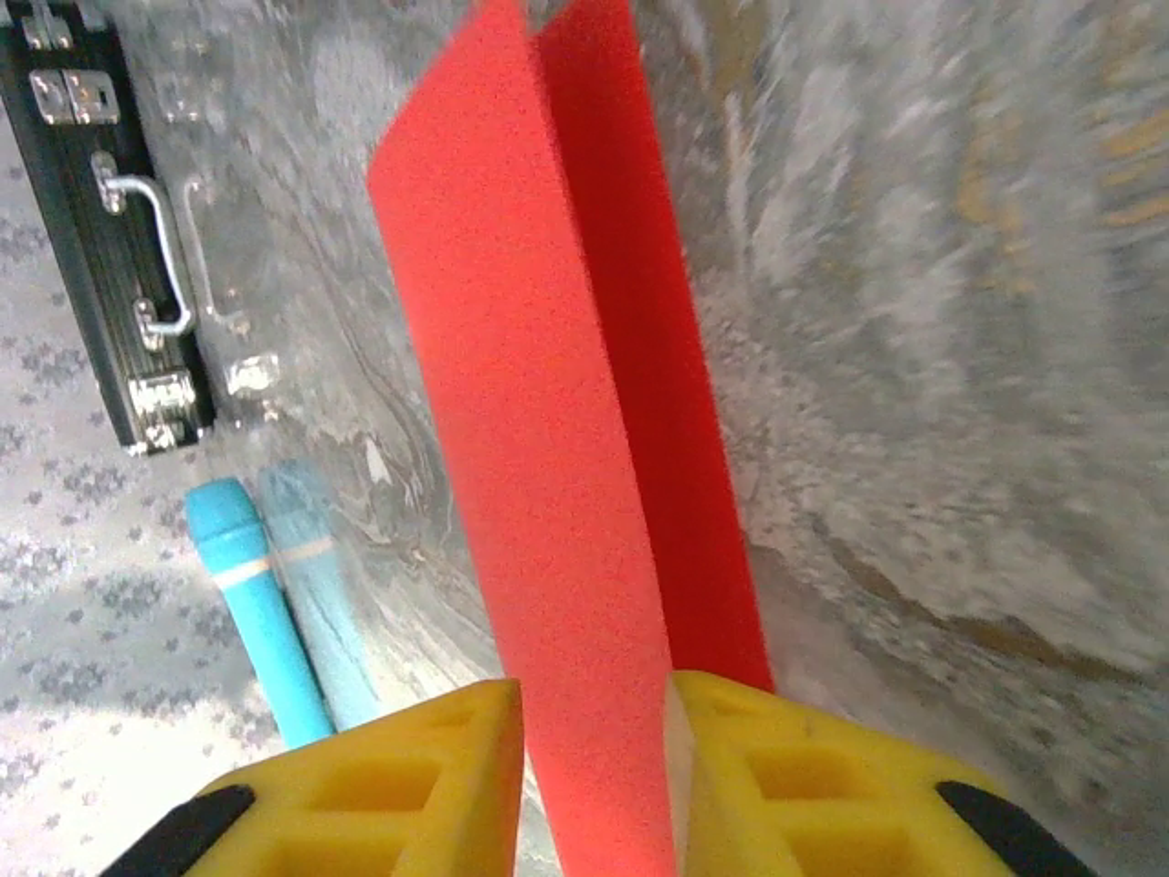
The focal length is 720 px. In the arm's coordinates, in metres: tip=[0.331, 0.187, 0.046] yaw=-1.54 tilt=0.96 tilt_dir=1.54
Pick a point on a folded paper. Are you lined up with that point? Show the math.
Folded paper: at (548, 457)
Where the gripper would land if it went straight down: (771, 614)
Offset right in the picture ~ -0.052 m
Offset up in the picture ~ 0.012 m
Picture right, in the arm's axes = (cos(yaw), sin(yaw)) = (cos(-1.54), sin(-1.54)) = (0.031, -1.000)
Picture up, in the arm's axes = (-sin(yaw), cos(yaw)) = (1.000, 0.031)
Move = offset right * picture right + offset up * picture up = -0.052 * (0.031, -1.000) + 0.012 * (1.000, 0.031) = (0.010, 0.052) m
Target = tip + move = (0.331, 0.187) + (0.010, 0.052) = (0.341, 0.239) m
Length of the move = sqrt(0.010**2 + 0.052**2) = 0.053 m
Lined up (within 0.02 m)? 0.053 >= 0.02, so no
